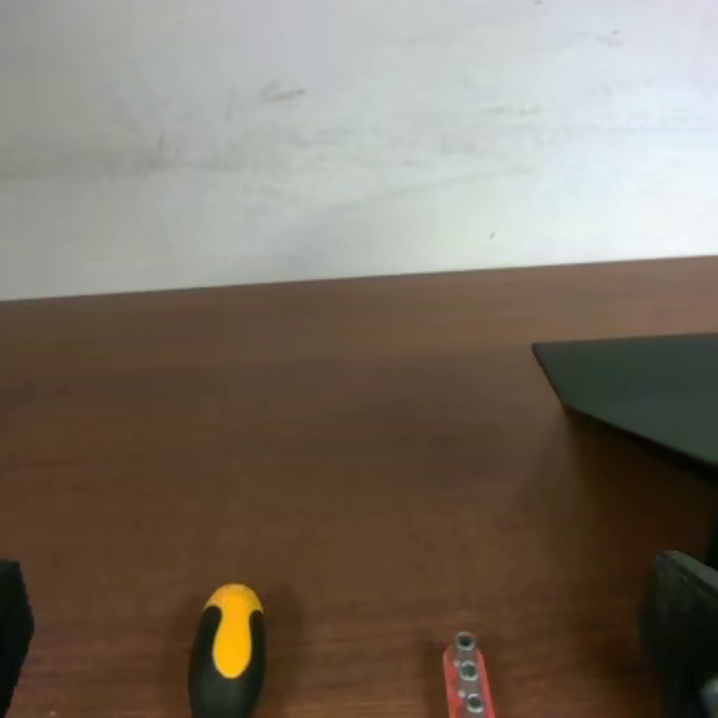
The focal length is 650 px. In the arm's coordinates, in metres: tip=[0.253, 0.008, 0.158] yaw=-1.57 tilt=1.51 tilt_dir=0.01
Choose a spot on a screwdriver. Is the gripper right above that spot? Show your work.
Screwdriver: at (228, 655)
Going straight down, the gripper lands: below the image
Error right in the image ≈ -0.050 m
Error up in the image ≈ 0.091 m
Image right, in the arm's axes = (cos(yaw), sin(yaw)) = (cos(-1.57), sin(-1.57)) = (0.001, -1.000)
Image up, in the arm's axes = (-sin(yaw), cos(yaw)) = (1.000, 0.001)
Move = error right × image right + error up × image up = -0.050 × (0.001, -1.000) + 0.091 × (1.000, 0.001) = (0.091, 0.050) m
Target = tip + move = (0.253, 0.008) + (0.091, 0.050) = (0.344, 0.058) m
Distance to move = √(0.091² + 0.050²) = 0.104 m
Lined up (within 0.02 m)? 0.104 ≥ 0.02, so no
